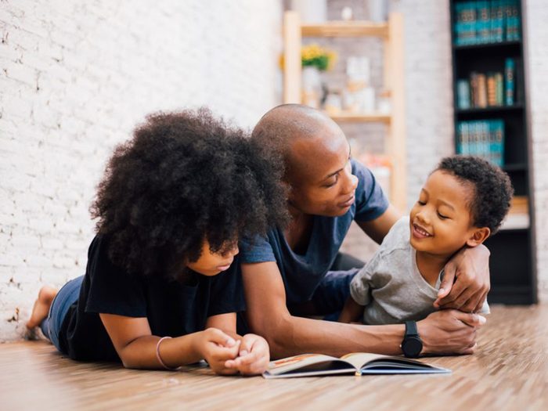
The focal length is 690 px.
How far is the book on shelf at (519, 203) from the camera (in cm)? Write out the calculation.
Endpoints: (509, 208), (529, 208)
Real size ≈ 17.1 cm
Size in pixels = 529 − 509 = 20 px
Distance from the camera = focal length × real size / size in pixels = 690 × 17.1 / 20 = 590.0 cm
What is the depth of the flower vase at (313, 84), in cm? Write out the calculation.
Endpoints: (311, 66), (311, 107)
Real size ≈ 35.0 cm
Size in pixels = 107 − 66 = 41 px
Distance from the camera = focal length × real size / size in pixels = 690 × 35.0 / 41 = 589.0 cm
